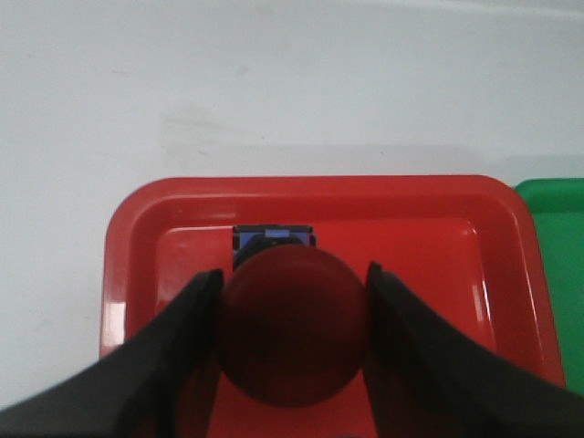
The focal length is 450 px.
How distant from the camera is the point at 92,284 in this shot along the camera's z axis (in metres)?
0.260

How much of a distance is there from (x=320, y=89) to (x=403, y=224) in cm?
11.3

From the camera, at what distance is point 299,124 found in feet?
1.027

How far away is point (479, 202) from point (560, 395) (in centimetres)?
24.9

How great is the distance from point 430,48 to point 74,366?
1.075ft

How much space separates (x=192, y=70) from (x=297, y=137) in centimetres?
8.5

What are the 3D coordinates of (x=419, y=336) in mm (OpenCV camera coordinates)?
(24, 26, 84)

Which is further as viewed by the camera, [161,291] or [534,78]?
[534,78]

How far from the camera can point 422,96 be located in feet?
1.119

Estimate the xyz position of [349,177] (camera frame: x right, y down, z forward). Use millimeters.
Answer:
(36, -13, 278)

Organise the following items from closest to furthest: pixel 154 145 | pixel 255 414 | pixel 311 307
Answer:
pixel 311 307
pixel 255 414
pixel 154 145

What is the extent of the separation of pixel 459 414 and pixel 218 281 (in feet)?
0.232

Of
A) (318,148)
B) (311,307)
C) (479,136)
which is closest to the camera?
(311,307)

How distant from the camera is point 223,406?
0.256 metres

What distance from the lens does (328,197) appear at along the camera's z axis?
0.893ft

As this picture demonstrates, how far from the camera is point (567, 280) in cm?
32.7

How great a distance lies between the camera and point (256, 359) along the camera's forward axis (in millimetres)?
103

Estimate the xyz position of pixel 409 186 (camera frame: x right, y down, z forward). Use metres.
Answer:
(0.074, -0.008, 0.285)

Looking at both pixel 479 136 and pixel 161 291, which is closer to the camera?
pixel 161 291

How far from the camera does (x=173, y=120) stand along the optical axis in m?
0.295

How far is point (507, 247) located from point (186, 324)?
259 mm

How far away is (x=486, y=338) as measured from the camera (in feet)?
0.982

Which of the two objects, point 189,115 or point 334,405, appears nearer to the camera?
point 334,405
